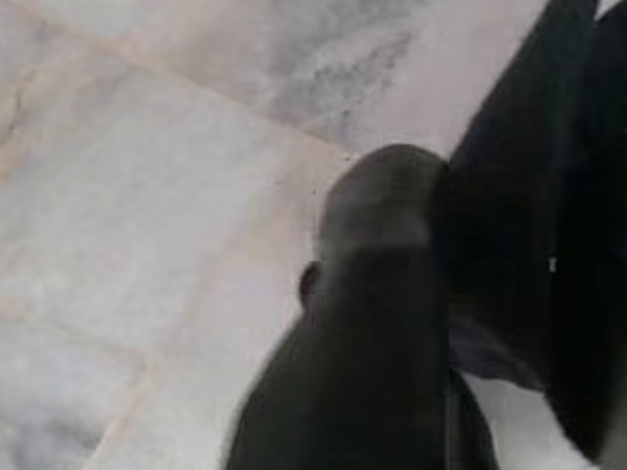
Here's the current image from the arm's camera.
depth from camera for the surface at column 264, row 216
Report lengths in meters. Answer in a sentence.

By my estimate, the surface at column 264, row 216 is 0.703 metres from the camera.

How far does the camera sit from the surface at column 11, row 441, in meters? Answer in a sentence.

The depth at the surface at column 11, row 441 is 0.742 metres.

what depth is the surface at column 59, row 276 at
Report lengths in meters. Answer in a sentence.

The depth at the surface at column 59, row 276 is 0.731 metres.

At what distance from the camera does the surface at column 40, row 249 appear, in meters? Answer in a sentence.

The photo places the surface at column 40, row 249 at a depth of 0.732 metres.

